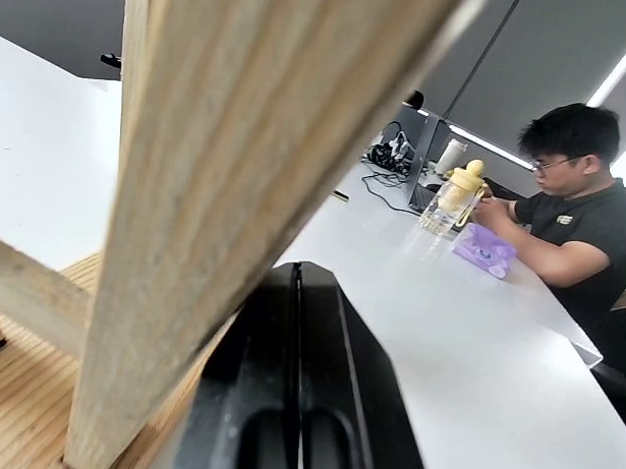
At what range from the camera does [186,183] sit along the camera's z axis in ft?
0.174

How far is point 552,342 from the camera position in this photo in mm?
533

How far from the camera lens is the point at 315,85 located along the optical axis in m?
0.043

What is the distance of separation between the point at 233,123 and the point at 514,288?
79.1 cm

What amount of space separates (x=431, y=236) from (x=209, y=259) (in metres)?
0.750

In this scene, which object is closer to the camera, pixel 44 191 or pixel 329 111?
pixel 329 111

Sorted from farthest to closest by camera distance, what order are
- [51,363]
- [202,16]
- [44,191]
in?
[44,191] → [51,363] → [202,16]

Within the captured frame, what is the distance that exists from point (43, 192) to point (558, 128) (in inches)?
46.38

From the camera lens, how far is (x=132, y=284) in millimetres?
66

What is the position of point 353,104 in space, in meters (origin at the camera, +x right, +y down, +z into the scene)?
(0.005, -0.018, 0.043)

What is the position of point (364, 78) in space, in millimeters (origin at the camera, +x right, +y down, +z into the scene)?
(7, -20, 42)

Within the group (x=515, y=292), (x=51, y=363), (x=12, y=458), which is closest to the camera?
(x=12, y=458)

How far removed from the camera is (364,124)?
0.045 m

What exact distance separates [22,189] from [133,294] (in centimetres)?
35.8

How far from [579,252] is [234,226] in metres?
1.019

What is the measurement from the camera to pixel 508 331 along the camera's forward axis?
500 millimetres

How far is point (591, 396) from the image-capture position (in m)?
0.437

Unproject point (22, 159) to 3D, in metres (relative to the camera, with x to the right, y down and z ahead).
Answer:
(-0.333, -0.086, 0.350)

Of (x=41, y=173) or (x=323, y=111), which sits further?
(x=41, y=173)

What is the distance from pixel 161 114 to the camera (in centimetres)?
4.8

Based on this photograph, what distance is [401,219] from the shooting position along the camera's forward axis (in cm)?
75.8

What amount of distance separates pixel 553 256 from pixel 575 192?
11.05 inches

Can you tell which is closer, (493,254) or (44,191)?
(44,191)
